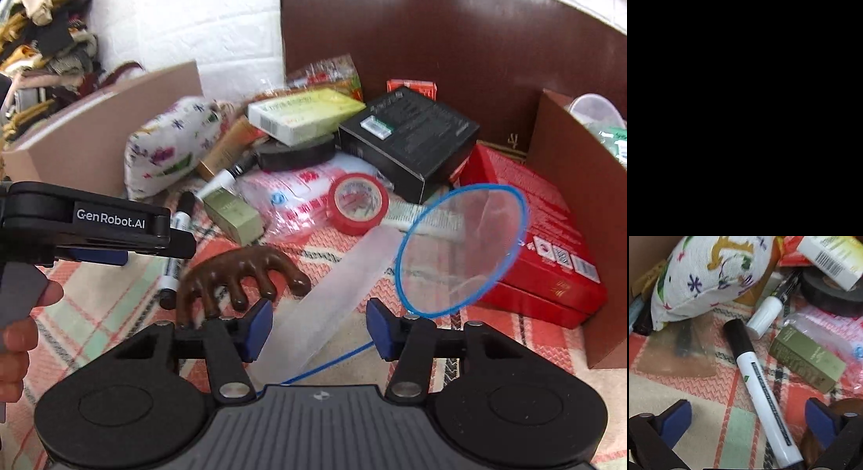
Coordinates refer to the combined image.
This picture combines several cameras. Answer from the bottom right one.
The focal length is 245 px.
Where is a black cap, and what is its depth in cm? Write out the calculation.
Position in the image: (739, 338)
Edge pixels: (728, 342), (747, 334)
Span in pixels = sqrt((747 - 728)^2 + (342 - 334)^2) = 21 px
True span ≈ 1.7 cm
Distance from the camera = focal length * true span / span in pixels = 245 * 1.7 / 21 = 19.8 cm
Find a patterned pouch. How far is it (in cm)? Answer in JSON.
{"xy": [714, 263], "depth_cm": 12.6}
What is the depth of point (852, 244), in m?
0.263
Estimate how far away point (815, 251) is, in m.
0.215
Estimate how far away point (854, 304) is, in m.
0.212
